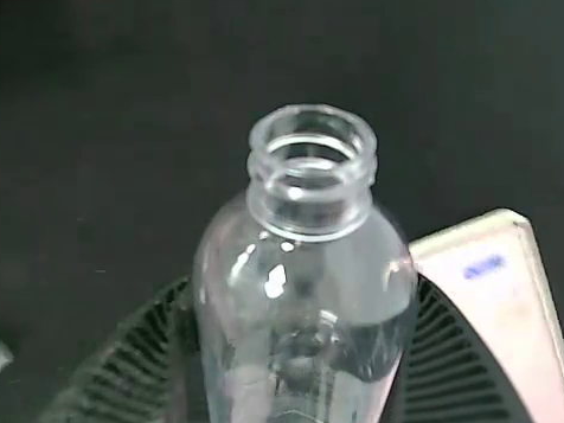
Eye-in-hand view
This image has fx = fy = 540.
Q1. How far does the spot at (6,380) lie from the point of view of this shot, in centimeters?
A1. 20.9 cm, roughly.

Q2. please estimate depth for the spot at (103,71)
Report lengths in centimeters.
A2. That's 22.3 cm.

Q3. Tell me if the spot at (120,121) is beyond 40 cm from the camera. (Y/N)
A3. N.

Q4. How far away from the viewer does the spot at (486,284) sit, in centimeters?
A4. It's about 24.9 cm away.

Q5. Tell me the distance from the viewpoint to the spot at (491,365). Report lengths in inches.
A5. Estimated at 3.8 in.

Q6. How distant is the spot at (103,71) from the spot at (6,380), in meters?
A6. About 0.127 m, straight-line.

